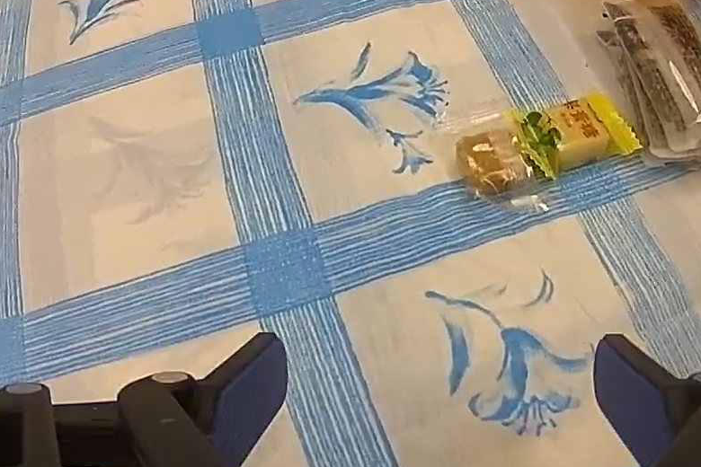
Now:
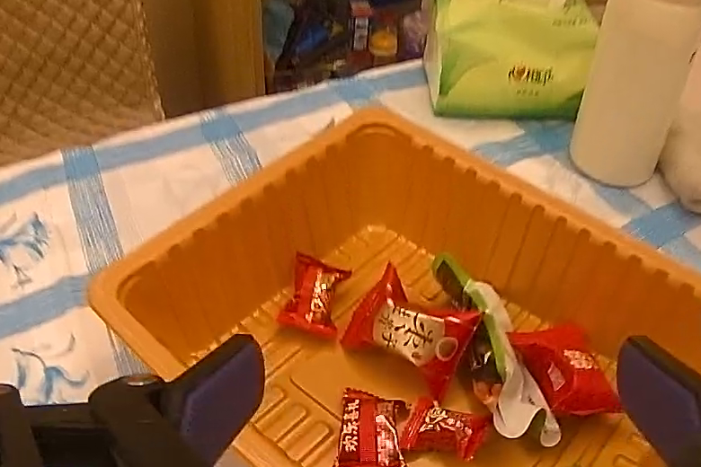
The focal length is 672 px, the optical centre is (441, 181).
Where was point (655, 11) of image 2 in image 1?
out of view
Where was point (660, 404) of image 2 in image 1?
on the gripper
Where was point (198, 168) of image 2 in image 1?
out of view
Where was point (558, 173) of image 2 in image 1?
out of view
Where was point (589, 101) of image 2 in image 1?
out of view
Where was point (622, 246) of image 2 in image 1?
out of view
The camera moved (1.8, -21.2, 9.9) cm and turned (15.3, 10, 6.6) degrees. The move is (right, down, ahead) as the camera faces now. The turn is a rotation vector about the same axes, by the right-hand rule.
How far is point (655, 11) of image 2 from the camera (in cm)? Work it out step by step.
Match in image 1: out of view, so can't triangulate
Estimated depth ≈ 40.4 cm
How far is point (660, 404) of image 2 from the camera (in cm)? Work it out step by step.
Match in image 1: it moves with the camera, so can't triangulate
Estimated depth ≈ 11.4 cm
